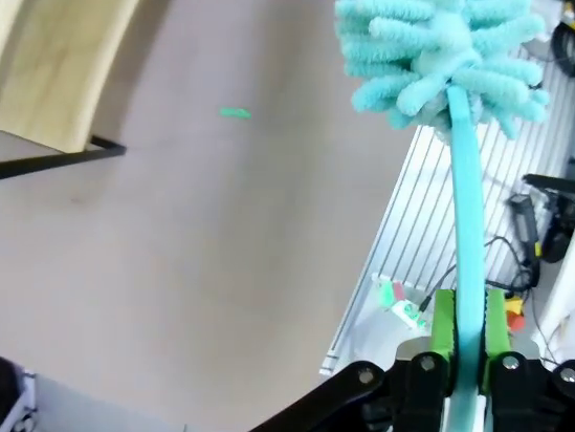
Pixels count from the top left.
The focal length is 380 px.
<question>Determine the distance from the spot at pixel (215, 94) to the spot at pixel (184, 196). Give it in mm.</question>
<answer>137 millimeters.</answer>
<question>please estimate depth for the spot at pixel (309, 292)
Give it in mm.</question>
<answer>530 millimeters.</answer>
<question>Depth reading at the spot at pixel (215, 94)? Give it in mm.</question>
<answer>467 millimeters.</answer>
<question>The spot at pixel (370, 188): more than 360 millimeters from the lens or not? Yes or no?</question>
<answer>Yes.</answer>
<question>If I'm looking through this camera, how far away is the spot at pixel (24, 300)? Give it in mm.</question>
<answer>415 millimeters.</answer>
